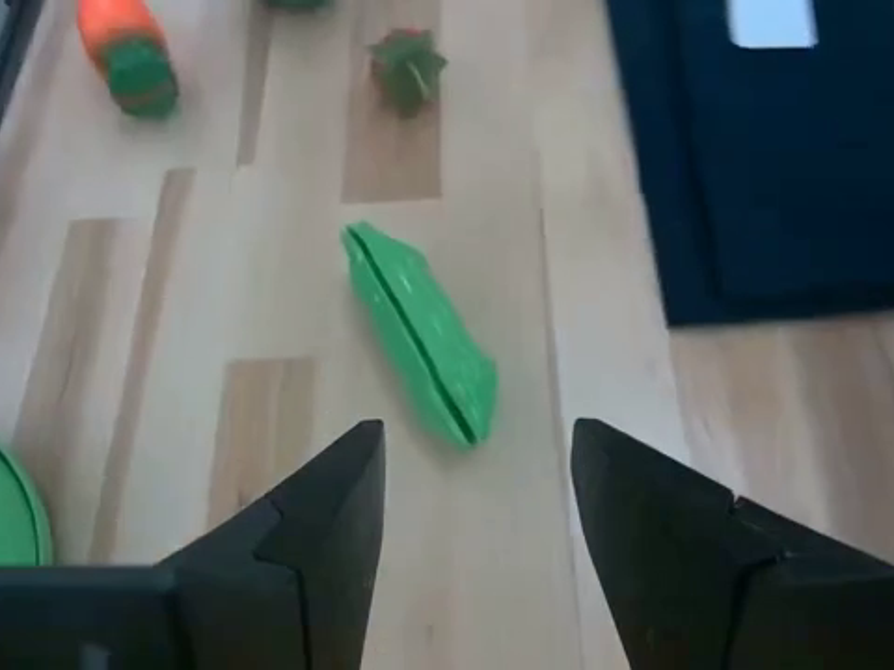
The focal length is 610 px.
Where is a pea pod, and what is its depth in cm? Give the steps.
Location: (421, 335)
Edges: (368, 224), (482, 442)
Size in the image = sqrt((482 - 368)^2 + (442 - 224)^2) = 246 px
Actual size ≈ 9.3 cm
Depth = focal length * actual size / size in the image = 610 * 9.3 / 246 = 23.1 cm
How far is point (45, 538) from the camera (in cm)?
21.2
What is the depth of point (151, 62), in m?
0.284
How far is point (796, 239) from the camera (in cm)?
23.8
